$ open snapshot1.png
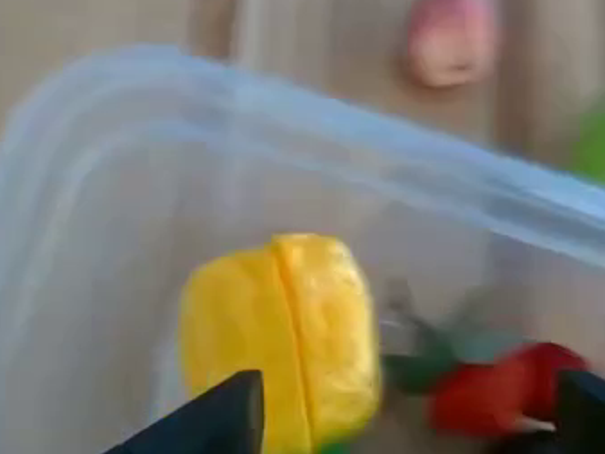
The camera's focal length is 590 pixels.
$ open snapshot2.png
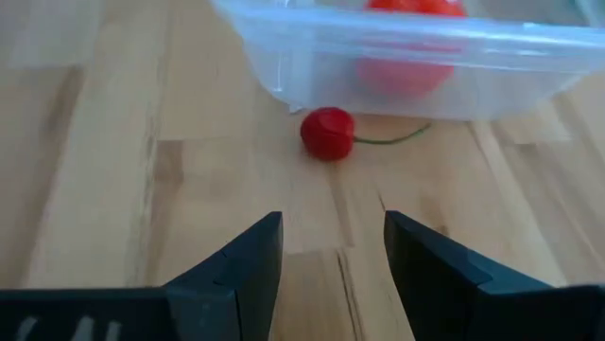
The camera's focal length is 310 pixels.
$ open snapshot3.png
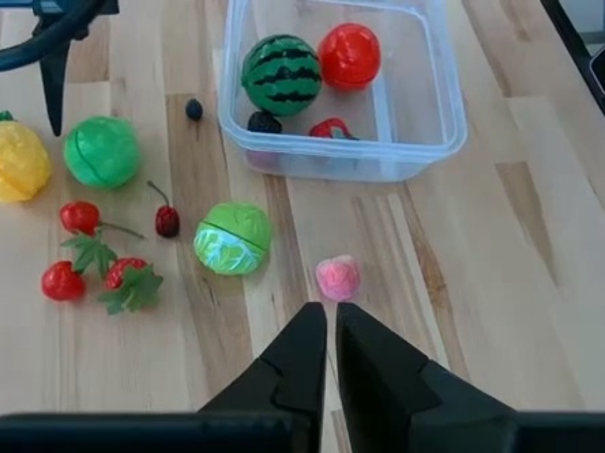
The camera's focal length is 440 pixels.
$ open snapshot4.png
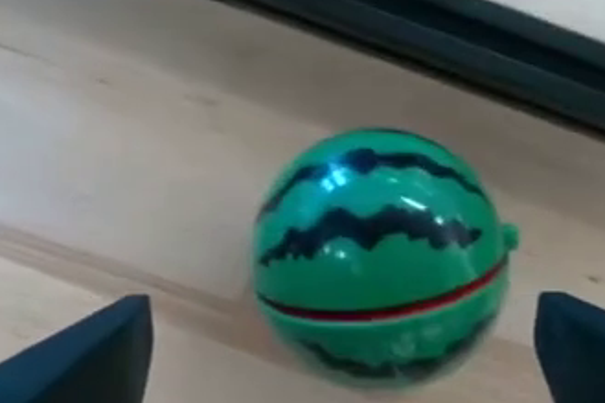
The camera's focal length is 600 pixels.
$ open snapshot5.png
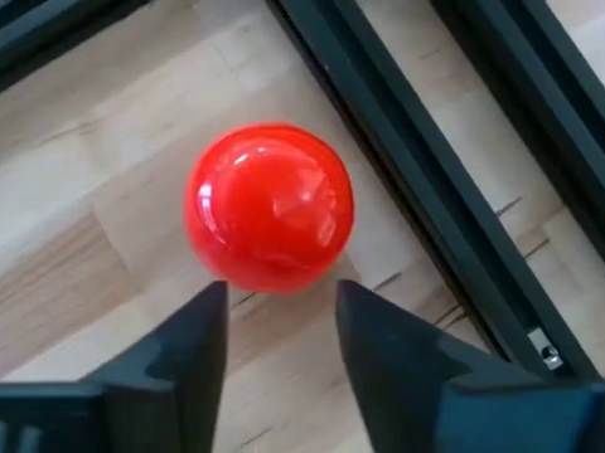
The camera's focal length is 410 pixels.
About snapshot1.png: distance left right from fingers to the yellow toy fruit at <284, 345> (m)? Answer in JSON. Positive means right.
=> {"right_m": -0.027}
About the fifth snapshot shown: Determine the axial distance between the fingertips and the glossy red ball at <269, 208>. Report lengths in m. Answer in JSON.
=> {"estimate_m": 0.019}
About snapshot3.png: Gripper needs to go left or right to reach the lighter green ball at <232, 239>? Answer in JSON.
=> {"estimate": "left"}
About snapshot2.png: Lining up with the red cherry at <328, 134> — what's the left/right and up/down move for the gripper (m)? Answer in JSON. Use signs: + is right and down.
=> {"right_m": -0.001, "down_m": -0.022}
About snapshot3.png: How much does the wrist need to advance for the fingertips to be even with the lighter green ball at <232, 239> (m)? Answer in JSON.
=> {"estimate_m": 0.172}
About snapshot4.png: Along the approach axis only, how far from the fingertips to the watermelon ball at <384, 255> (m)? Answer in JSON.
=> {"estimate_m": 0.012}
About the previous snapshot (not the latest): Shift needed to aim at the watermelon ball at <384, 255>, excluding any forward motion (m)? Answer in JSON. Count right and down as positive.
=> {"right_m": 0.008, "down_m": -0.008}
